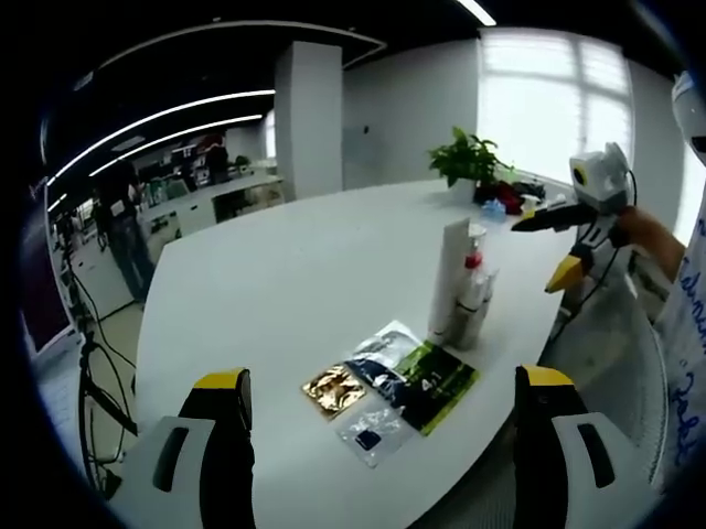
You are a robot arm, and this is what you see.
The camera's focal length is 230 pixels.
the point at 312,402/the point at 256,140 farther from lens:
The point at 256,140
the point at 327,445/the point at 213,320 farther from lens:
The point at 213,320
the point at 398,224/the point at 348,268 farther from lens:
The point at 398,224
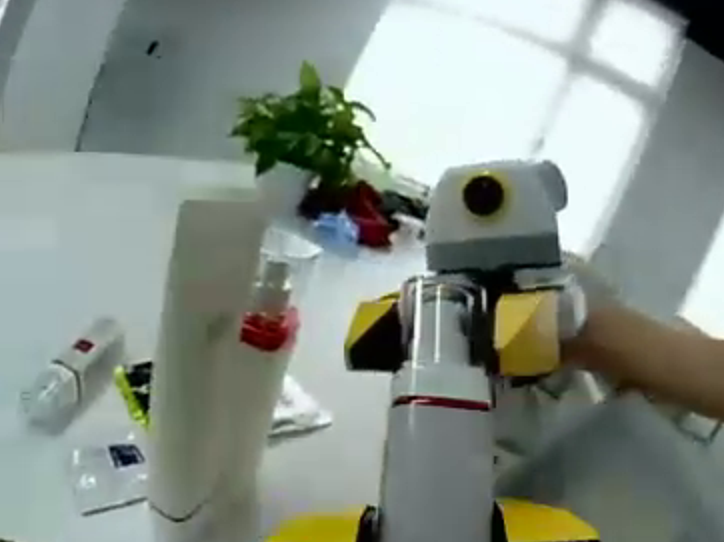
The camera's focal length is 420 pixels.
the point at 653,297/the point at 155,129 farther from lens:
The point at 155,129
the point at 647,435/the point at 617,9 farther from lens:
The point at 617,9
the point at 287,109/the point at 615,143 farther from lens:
The point at 615,143
